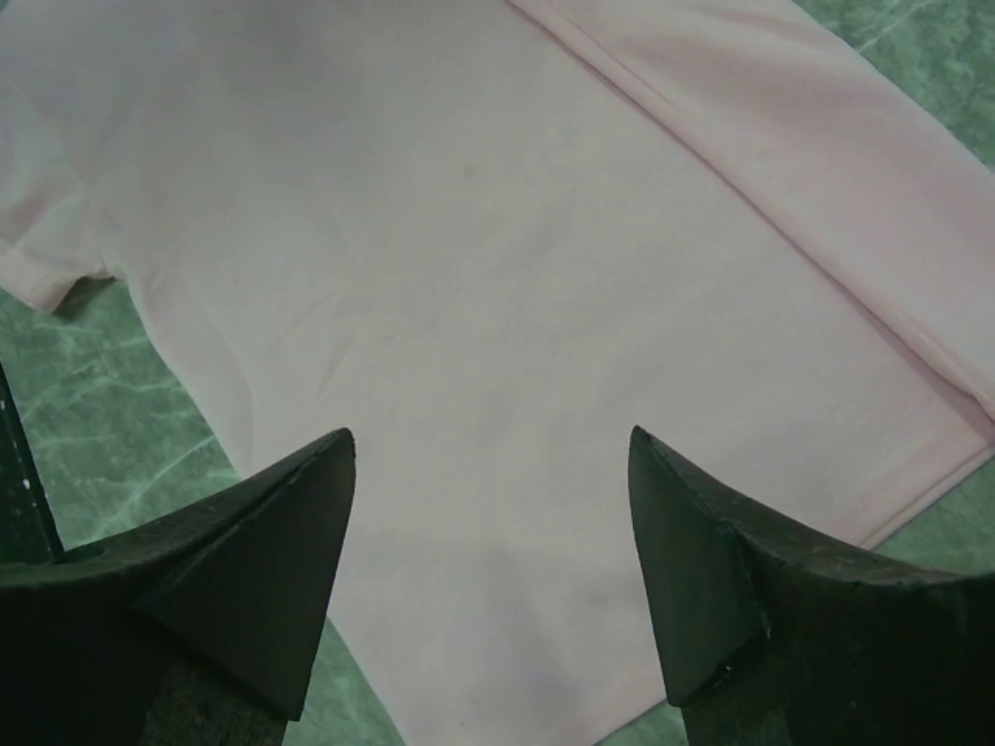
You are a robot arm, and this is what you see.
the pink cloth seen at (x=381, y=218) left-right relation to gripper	left
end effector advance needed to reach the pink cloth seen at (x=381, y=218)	193 mm
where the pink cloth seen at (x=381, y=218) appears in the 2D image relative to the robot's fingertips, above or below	above
